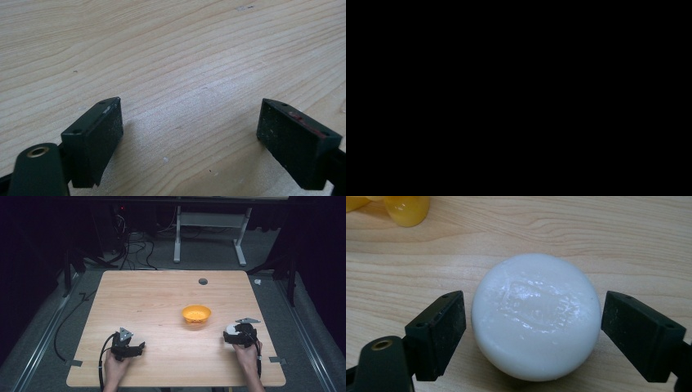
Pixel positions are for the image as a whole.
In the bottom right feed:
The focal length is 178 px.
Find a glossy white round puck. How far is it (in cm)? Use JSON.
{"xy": [534, 314], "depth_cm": 8.2}
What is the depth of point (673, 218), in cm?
15.4
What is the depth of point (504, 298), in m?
0.084
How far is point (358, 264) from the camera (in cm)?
13.1
